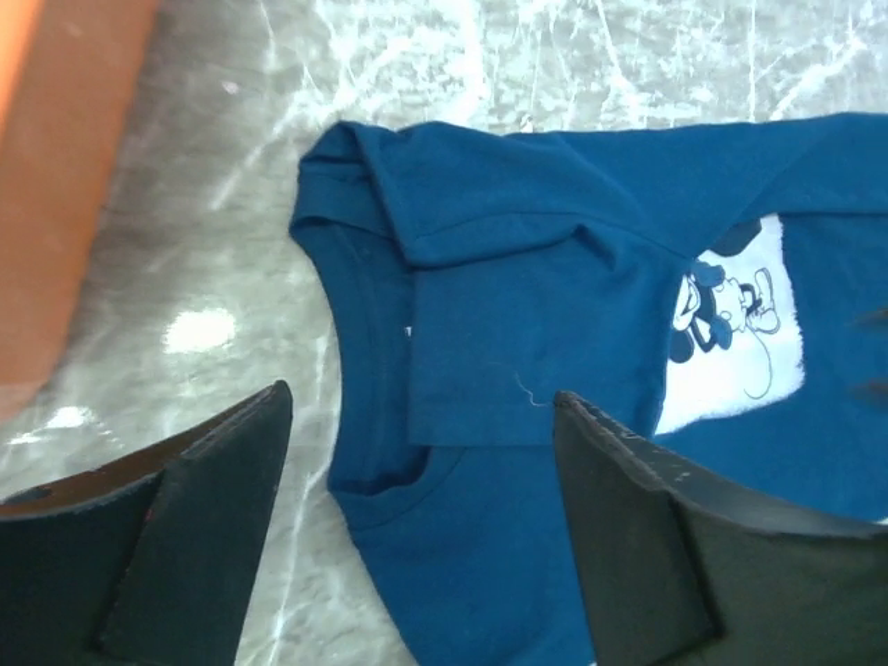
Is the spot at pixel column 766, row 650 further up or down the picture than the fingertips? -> The spot at pixel column 766, row 650 is further down in the picture.
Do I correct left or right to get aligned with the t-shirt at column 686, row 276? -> Hmm, right.
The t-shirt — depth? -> It's roughly 37.6 centimeters from the lens.
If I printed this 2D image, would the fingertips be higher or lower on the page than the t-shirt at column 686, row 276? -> The fingertips are lower in the 2D image.
